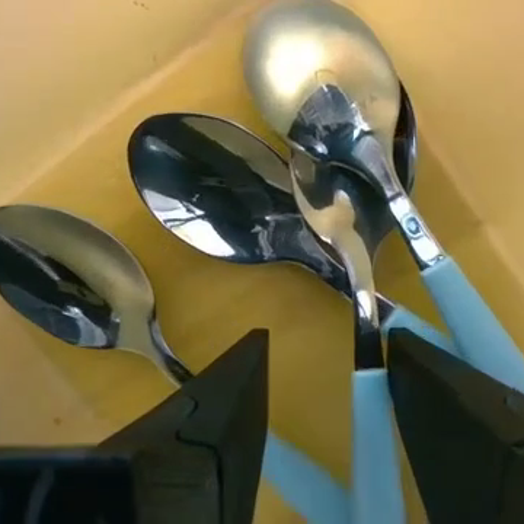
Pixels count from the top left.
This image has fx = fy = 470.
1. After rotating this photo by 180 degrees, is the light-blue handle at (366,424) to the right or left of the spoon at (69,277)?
Left.
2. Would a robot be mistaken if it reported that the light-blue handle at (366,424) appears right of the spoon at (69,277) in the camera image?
No.
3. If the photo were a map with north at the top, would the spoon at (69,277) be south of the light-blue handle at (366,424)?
No.
